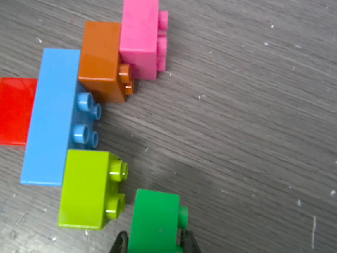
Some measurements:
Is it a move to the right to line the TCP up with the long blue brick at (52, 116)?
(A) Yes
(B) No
(B)
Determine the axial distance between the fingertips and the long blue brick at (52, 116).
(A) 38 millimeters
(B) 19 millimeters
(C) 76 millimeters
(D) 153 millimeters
(B)
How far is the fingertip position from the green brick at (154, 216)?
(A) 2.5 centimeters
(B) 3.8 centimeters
(A)
